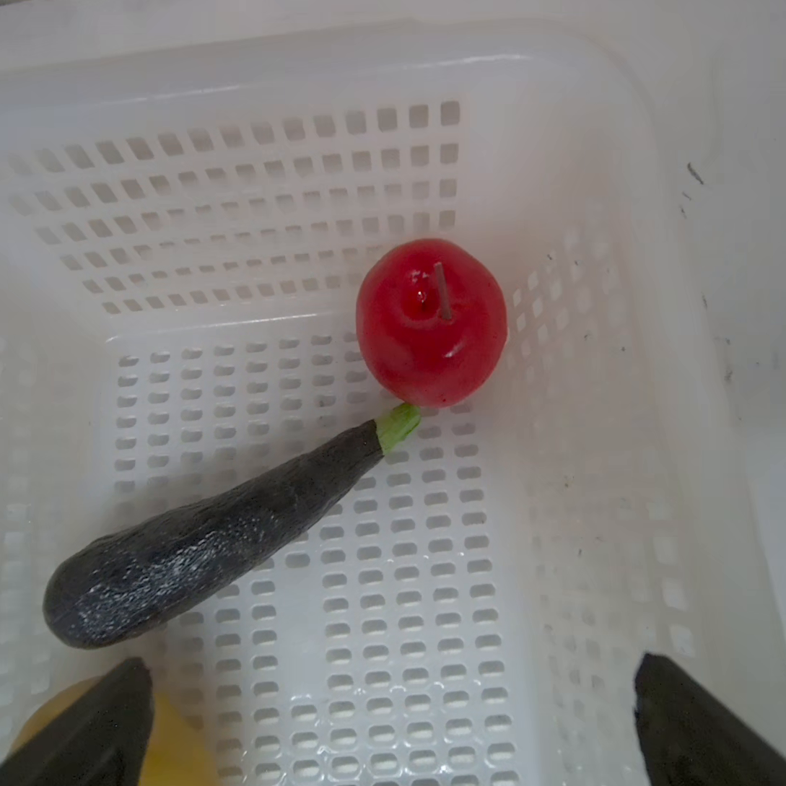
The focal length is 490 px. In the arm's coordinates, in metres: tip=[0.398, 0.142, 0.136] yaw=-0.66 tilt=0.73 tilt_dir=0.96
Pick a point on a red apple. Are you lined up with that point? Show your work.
Red apple: pixel (430, 322)
Where the gripper would land if it went straight down: (404, 611)
Offset right in the image ≈ 0.013 m
Offset up in the image ≈ 0.101 m
Image right, in the arm's axes = (cos(yaw), sin(yaw)) = (cos(-0.66), sin(-0.66)) = (0.790, -0.613)
Image up, in the arm's axes = (-sin(yaw), cos(yaw)) = (0.613, 0.790)
Move = offset right × image right + offset up × image up = 0.013 × (0.790, -0.613) + 0.101 × (0.613, 0.790) = (0.072, 0.072) m
New position = tip + move = (0.398, 0.142) + (0.072, 0.072) = (0.470, 0.214) m
Distance to move = √(0.072² + 0.072²) = 0.102 m
Lined up (within 0.02 m)? 0.102 ≥ 0.02, so no
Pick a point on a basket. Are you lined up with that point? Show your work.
Basket: pixel (284, 213)
Where the gripper would land if it went straight down: (404, 611)
Offset right in the image ≈ -0.043 m
Offset up in the image ≈ 0.143 m
Image right, in the arm's axes = (cos(yaw), sin(yaw)) = (cos(-0.66), sin(-0.66)) = (0.790, -0.613)
Image up, in the arm's axes = (-sin(yaw), cos(yaw)) = (0.613, 0.790)
Move = offset right × image right + offset up × image up = -0.043 × (0.790, -0.613) + 0.143 × (0.613, 0.790) = (0.054, 0.139) m
New position = tip + move = (0.398, 0.142) + (0.054, 0.139) = (0.452, 0.281) m
Distance to move = √(0.054² + 0.139²) = 0.149 m
Lined up (within 0.02 m)? 0.149 ≥ 0.02, so no
